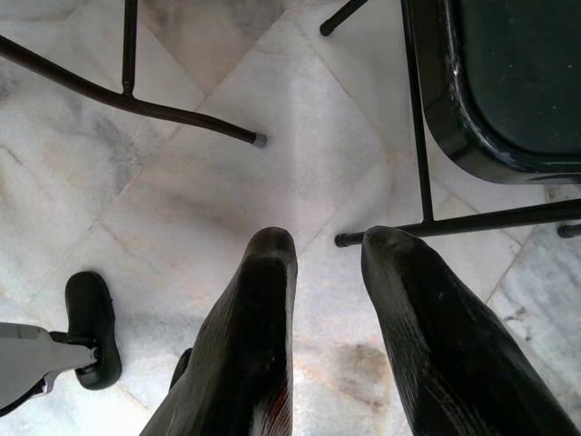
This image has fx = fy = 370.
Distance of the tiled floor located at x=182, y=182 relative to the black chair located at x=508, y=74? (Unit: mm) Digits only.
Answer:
544
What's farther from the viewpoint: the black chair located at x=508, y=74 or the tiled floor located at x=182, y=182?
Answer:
tiled floor
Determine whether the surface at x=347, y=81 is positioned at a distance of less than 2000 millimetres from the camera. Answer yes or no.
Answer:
Yes
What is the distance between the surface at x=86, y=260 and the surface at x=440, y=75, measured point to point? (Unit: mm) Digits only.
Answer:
630
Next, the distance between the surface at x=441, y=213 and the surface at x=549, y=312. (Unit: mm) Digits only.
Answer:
277
